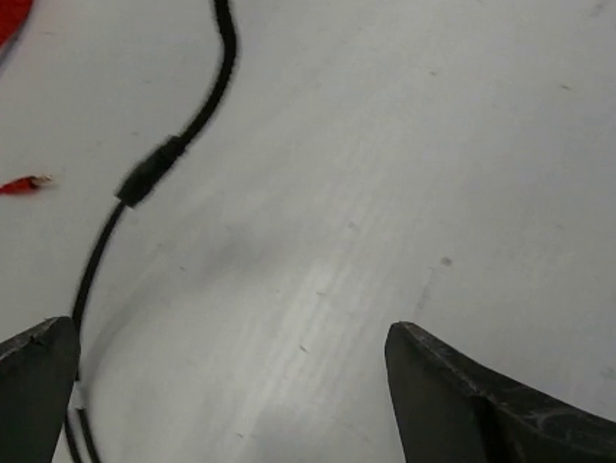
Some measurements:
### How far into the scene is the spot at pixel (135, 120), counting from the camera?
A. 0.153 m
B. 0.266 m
B

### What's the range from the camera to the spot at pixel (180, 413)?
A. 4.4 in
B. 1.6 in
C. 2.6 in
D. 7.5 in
D

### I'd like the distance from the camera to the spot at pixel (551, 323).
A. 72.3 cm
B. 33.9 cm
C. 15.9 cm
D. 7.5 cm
C

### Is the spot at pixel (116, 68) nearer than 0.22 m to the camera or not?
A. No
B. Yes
A

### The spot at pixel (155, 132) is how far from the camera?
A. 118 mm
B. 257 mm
B

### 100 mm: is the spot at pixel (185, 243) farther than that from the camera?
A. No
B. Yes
B

